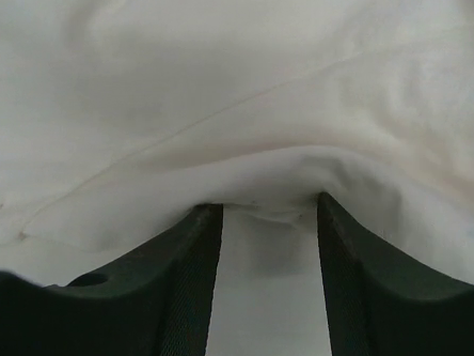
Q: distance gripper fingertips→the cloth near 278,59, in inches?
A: The cloth near 278,59 is 2.1 in away.
